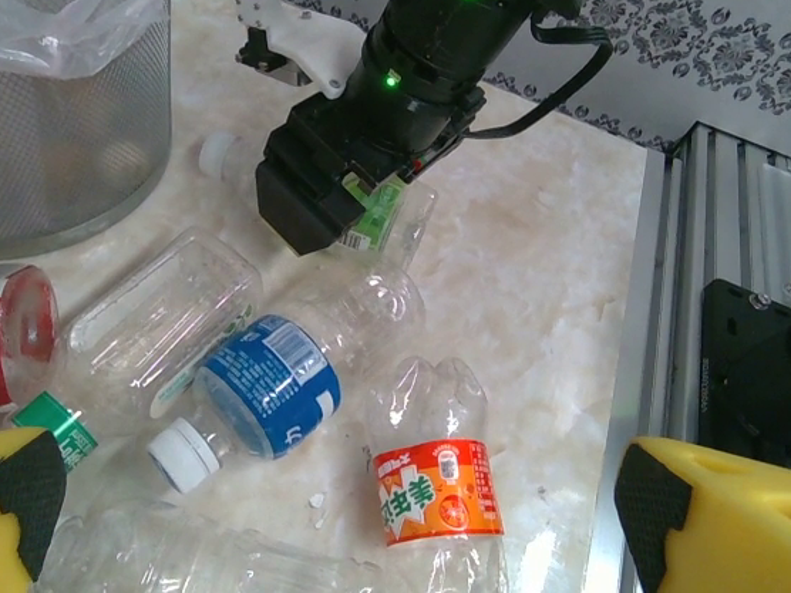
### If the orange-labelled bottle near <436, 487> stays put and the blue-labelled bottle near <265, 387> is nudged sideways toward it, is the blue-labelled bottle near <265, 387> nudged right or left?
A. right
B. left
A

### Stitching this image onto the left end of a panorama, would the blue-labelled bottle near <265, 387> sit nearer the stitch line than the far edge?
A. yes
B. no
B

